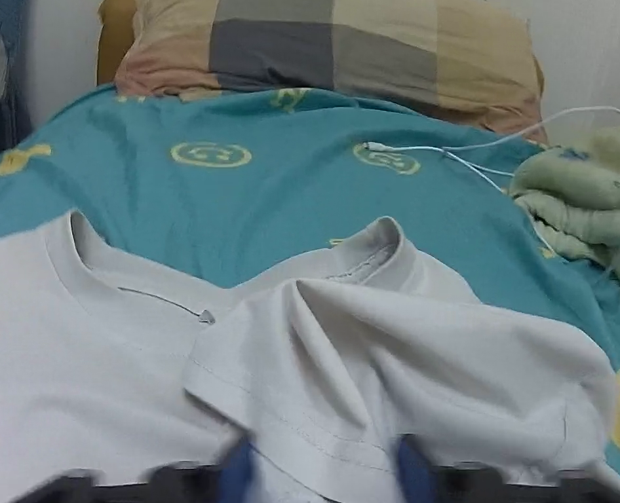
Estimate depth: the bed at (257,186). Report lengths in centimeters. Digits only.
38.3
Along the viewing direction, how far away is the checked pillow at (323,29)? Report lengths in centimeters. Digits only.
65.7
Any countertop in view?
nope
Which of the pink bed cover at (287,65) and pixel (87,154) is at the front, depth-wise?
not in the image
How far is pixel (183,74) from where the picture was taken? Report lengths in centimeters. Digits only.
59.7
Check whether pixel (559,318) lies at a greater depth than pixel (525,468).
yep
